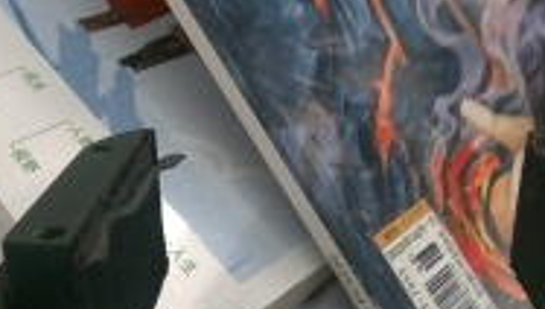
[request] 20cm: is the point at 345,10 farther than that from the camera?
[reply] No
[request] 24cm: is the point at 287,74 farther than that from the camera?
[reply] No
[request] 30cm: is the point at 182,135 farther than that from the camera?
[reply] No
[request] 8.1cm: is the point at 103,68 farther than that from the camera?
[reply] Yes
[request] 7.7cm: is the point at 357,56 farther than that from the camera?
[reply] Yes
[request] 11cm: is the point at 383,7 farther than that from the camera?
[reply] Yes
